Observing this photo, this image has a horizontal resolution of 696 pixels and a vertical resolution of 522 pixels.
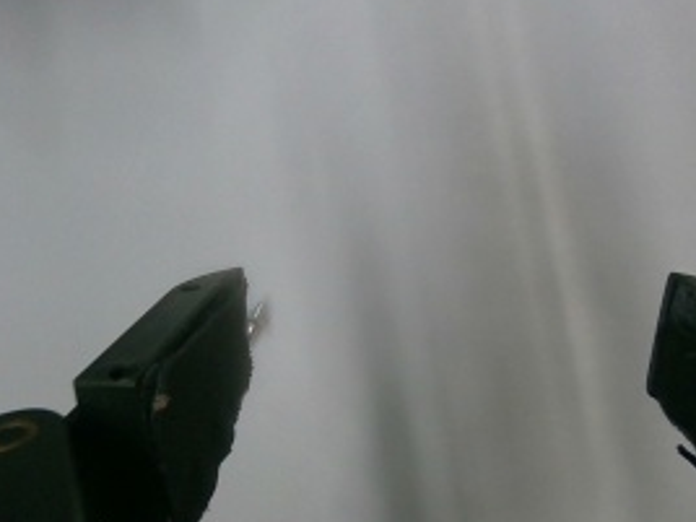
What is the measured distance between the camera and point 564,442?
20.6cm

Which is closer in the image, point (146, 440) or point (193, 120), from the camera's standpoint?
point (146, 440)

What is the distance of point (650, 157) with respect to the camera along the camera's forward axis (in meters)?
0.221

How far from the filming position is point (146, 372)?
0.227 ft

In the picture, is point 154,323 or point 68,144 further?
point 68,144

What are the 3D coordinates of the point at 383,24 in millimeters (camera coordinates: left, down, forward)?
(-14, -92, 222)

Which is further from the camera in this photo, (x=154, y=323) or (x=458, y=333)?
(x=458, y=333)

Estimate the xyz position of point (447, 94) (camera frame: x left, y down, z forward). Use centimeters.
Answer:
(-3.9, -6.5, 22.0)

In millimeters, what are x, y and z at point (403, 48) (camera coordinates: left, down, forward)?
(-22, -83, 221)

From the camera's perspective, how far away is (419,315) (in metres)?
0.209

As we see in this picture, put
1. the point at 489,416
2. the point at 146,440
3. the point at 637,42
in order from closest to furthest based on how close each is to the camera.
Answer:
the point at 146,440 → the point at 489,416 → the point at 637,42

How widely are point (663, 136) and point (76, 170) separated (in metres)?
0.226

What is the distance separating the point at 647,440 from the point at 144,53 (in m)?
0.240

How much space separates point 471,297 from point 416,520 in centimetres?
8.4

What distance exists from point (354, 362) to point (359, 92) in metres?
0.102

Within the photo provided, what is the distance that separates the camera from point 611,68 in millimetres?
225

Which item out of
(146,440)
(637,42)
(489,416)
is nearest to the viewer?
(146,440)

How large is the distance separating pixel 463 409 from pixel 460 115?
0.113 m

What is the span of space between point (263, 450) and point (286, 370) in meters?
0.029

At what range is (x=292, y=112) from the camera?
215 millimetres

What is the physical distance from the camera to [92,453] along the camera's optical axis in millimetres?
70

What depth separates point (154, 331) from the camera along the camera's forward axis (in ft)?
0.259

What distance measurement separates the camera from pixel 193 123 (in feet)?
0.698
